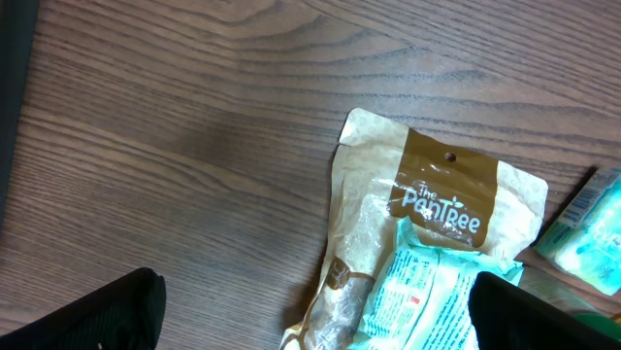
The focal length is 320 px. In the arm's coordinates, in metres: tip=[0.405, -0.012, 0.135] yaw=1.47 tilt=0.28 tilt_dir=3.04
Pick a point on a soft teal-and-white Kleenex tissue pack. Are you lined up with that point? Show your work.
Soft teal-and-white Kleenex tissue pack: pixel (578, 243)
Going straight down, the gripper lands at: (310, 188)
Error right in the picture ≈ 0.182 m
Error up in the picture ≈ -0.030 m
Picture right, in the arm's axes = (cos(yaw), sin(yaw)) = (cos(1.47), sin(1.47)) = (0.101, 0.995)
Picture up, in the arm's axes = (-sin(yaw), cos(yaw)) = (-0.995, 0.101)
Move = error right × picture right + error up × picture up = 0.182 × (0.101, 0.995) + (-0.030) × (-0.995, 0.101) = (0.048, 0.178) m
New position = tip + move = (0.405, -0.012) + (0.048, 0.178) = (0.453, 0.166) m
Length of the move = √(0.048² + 0.178²) = 0.184 m
Lined up (within 0.02 m)? 0.184 ≥ 0.02, so no
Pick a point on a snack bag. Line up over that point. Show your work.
Snack bag: pixel (471, 200)
Going straight down, the gripper lands at: (310, 188)
Error right in the picture ≈ 0.107 m
Error up in the picture ≈ -0.001 m
Picture right, in the arm's axes = (cos(yaw), sin(yaw)) = (cos(1.47), sin(1.47)) = (0.101, 0.995)
Picture up, in the arm's axes = (-sin(yaw), cos(yaw)) = (-0.995, 0.101)
Move = error right × picture right + error up × picture up = 0.107 × (0.101, 0.995) + (-0.001) × (-0.995, 0.101) = (0.012, 0.106) m
New position = tip + move = (0.405, -0.012) + (0.012, 0.106) = (0.417, 0.094) m
Length of the move = √(0.012² + 0.106²) = 0.107 m
Lined up before moving (within 0.02 m)? 0.107 ≥ 0.02, so no
